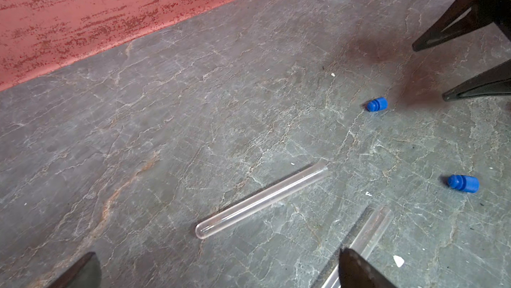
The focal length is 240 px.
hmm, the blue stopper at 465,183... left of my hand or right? Right
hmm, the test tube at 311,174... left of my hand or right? Right
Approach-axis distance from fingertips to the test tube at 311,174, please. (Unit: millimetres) 150 mm
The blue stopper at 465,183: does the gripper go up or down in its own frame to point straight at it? Down
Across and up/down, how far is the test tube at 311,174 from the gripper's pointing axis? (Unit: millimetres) Right 99 mm and down 74 mm
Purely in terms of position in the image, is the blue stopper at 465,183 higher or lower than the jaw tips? Higher
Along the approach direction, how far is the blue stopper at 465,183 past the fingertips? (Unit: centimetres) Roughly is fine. 13 cm
